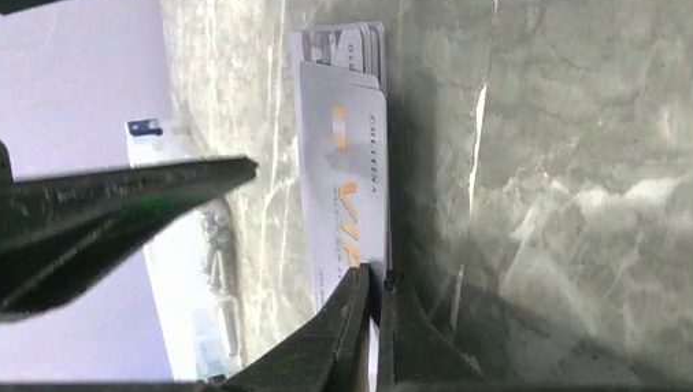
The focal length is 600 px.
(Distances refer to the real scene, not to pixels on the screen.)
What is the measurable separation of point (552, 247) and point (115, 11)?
22.27 inches

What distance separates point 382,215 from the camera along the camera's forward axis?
0.139 metres

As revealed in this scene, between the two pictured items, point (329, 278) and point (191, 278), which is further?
point (191, 278)

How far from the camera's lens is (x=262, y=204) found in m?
0.297

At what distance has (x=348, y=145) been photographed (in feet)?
0.494

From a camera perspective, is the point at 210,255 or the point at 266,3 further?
the point at 210,255

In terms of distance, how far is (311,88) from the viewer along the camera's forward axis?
0.554ft

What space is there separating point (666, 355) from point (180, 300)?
1.155 feet

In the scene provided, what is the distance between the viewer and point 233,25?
29.9 cm

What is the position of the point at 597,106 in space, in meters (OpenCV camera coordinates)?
(0.037, -0.013, 0.084)

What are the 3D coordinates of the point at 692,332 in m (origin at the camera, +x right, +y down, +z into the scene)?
(0.046, 0.018, 0.074)

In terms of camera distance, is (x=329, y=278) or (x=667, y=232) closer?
(x=667, y=232)

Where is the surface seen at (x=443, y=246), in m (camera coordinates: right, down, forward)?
(0.022, 0.011, 0.134)

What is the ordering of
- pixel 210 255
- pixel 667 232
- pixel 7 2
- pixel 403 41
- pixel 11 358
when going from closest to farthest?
pixel 667 232 → pixel 403 41 → pixel 7 2 → pixel 210 255 → pixel 11 358

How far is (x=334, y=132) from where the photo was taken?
0.519 ft

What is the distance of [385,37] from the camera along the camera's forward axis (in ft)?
0.477

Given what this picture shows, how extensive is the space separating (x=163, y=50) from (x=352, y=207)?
1.659 feet

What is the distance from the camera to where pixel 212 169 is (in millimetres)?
176

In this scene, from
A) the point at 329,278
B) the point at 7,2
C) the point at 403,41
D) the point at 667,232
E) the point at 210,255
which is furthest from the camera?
the point at 210,255

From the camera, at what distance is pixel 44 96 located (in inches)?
22.97

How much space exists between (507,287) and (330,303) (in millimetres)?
34

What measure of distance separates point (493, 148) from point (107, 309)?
26.71 inches
